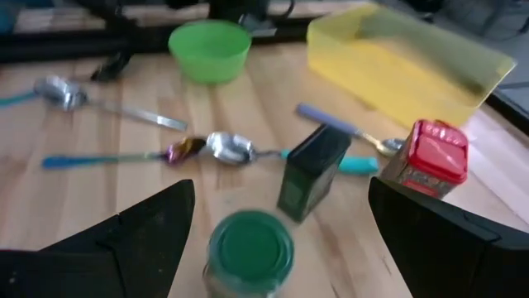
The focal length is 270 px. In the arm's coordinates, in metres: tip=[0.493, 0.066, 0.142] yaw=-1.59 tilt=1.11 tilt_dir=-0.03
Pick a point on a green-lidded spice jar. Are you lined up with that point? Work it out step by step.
Green-lidded spice jar: pixel (250, 247)
Spot straight below the gripper: (281, 242)
Error right in the image ≈ -0.016 m
Error up in the image ≈ -0.003 m
Image right, in the arm's axes = (cos(yaw), sin(yaw)) = (cos(-1.59), sin(-1.59)) = (-0.019, -1.000)
Image up, in the arm's axes = (-sin(yaw), cos(yaw)) = (1.000, -0.019)
Move = error right · image right + error up · image up = -0.016 · (-0.019, -1.000) + (-0.003) · (1.000, -0.019) = (-0.003, 0.016) m
Target = tip + move = (0.493, 0.066) + (-0.003, 0.016) = (0.490, 0.082) m
Length of the move = √((-0.003)² + 0.016²) = 0.016 m
Lined up (within 0.02 m)? 0.016 < 0.02, so yes
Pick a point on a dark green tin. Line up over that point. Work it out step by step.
Dark green tin: pixel (310, 179)
Spot straight below the gripper: (281, 242)
Error right in the image ≈ 0.029 m
Error up in the image ≈ 0.068 m
Image right, in the arm's axes = (cos(yaw), sin(yaw)) = (cos(-1.59), sin(-1.59)) = (-0.019, -1.000)
Image up, in the arm's axes = (-sin(yaw), cos(yaw)) = (1.000, -0.019)
Move = error right · image right + error up · image up = 0.029 · (-0.019, -1.000) + 0.068 · (1.000, -0.019) = (0.067, -0.030) m
Target = tip + move = (0.493, 0.066) + (0.067, -0.030) = (0.560, 0.036) m
Length of the move = √(0.067² + (-0.030)²) = 0.073 m
Lined up to begin with (within 0.02 m)? 0.073 ≥ 0.02, so no
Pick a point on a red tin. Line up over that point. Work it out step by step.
Red tin: pixel (430, 161)
Spot straight below the gripper: (281, 242)
Error right in the image ≈ 0.131 m
Error up in the image ≈ 0.085 m
Image right, in the arm's axes = (cos(yaw), sin(yaw)) = (cos(-1.59), sin(-1.59)) = (-0.019, -1.000)
Image up, in the arm's axes = (-sin(yaw), cos(yaw)) = (1.000, -0.019)
Move = error right · image right + error up · image up = 0.131 · (-0.019, -1.000) + 0.085 · (1.000, -0.019) = (0.083, -0.133) m
Target = tip + move = (0.493, 0.066) + (0.083, -0.133) = (0.576, -0.067) m
Length of the move = √(0.083² + (-0.133)²) = 0.157 m
Lined up to begin with (within 0.02 m)? 0.157 ≥ 0.02, so no
